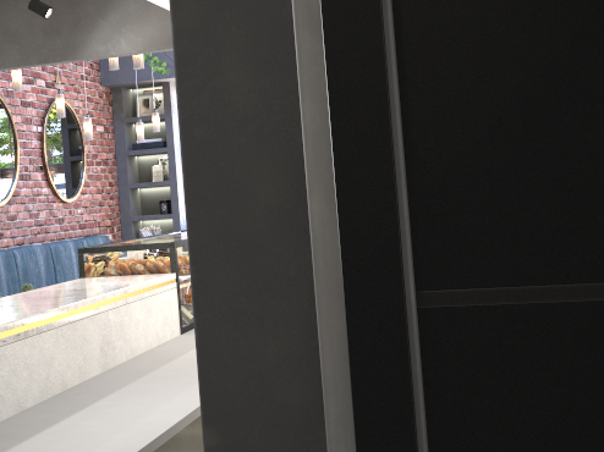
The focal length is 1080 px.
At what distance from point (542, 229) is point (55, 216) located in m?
11.2

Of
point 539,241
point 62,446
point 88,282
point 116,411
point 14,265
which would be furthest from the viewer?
point 14,265

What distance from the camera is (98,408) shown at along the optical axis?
11.5ft

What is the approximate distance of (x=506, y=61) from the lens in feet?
3.23

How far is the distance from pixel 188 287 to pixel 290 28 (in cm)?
447

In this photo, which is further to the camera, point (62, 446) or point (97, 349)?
point (97, 349)

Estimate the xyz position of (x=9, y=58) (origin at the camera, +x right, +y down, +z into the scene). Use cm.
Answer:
(-202, -116, 728)

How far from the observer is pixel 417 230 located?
1005 millimetres

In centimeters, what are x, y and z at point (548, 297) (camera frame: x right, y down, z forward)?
(21, 6, 99)

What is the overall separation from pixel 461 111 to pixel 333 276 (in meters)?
0.19

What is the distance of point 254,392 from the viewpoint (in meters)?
1.06

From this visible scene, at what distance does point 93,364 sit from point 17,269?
658cm

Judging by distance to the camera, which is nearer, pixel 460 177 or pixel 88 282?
pixel 460 177

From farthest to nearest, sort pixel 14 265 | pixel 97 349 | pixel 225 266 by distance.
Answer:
pixel 14 265, pixel 97 349, pixel 225 266

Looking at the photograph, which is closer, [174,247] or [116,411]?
[116,411]

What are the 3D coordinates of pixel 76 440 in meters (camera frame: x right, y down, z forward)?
(-0.64, 0.61, 3.04)

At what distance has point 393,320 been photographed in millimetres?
995

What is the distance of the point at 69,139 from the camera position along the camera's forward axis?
12.3 meters

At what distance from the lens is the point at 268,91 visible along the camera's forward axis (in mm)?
1041

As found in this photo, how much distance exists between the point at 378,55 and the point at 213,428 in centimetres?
39

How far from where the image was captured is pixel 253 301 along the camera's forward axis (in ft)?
3.46

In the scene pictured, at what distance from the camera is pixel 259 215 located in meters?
1.05

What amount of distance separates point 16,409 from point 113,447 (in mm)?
693
